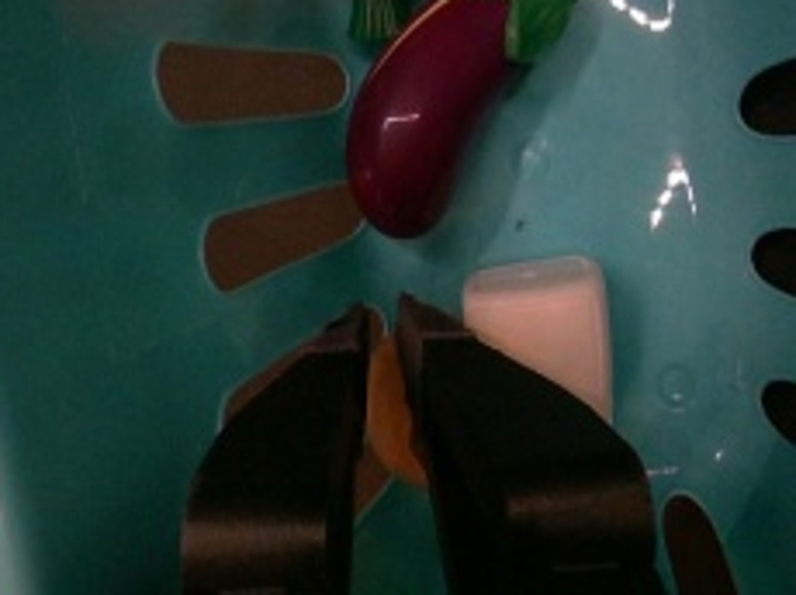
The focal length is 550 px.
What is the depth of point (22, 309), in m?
0.080
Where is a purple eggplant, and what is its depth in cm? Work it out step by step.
Pixel: (417, 115)
Edge pixels: (396, 45), (488, 106)
Span in the image = sqrt((488 - 396)^2 + (106 - 45)^2) = 110 px
Real span: about 2.9 cm
Distance from the camera = focal length * real span / span in the image = 550 * 2.9 / 110 = 14.5 cm
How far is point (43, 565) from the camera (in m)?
0.080
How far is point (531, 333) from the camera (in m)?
0.147
